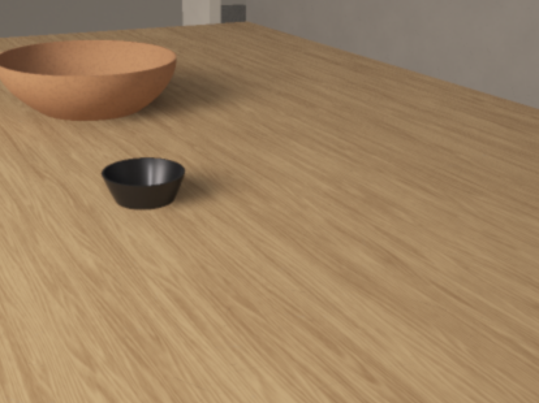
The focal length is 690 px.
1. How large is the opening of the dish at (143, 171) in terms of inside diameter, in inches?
Approx. 3.1 in.
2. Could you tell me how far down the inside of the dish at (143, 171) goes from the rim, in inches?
Approx. 1.1 in.
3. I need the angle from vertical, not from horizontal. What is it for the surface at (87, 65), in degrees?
Approx. 35°.
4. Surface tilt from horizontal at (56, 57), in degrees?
Approx. 67°.
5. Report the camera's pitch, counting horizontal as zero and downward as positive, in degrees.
Approx. 23°.
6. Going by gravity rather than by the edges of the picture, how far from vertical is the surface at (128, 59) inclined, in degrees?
Approx. 26°.
